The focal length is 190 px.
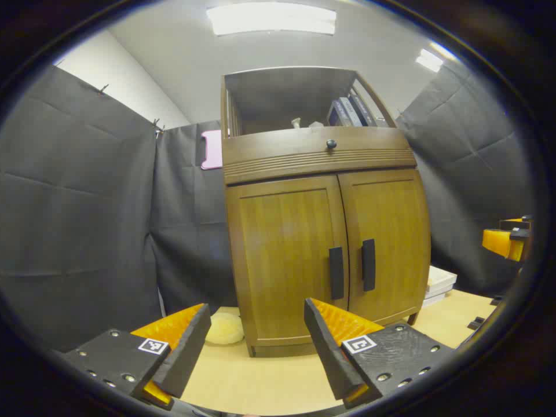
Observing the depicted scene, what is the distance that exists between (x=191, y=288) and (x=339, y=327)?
25.29 inches

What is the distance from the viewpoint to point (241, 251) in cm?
31.9

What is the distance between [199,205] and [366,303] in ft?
1.944

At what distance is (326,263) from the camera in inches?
12.77

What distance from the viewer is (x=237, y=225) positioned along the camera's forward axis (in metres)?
0.320

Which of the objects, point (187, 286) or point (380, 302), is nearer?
point (380, 302)

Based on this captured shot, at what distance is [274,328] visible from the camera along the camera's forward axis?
30.3 centimetres

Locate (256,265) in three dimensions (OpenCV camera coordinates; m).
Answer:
(-0.036, 0.117, 0.318)

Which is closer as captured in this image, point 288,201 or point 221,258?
point 288,201

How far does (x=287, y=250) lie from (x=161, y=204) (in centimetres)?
51.2

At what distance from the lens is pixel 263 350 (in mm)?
283

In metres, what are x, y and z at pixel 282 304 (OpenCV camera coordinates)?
(0.014, 0.207, 0.311)

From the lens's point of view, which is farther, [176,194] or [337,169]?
[176,194]

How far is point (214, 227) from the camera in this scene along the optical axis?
0.594 meters

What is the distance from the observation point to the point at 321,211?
335mm

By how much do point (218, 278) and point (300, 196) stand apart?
46.3cm

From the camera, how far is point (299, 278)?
320 millimetres
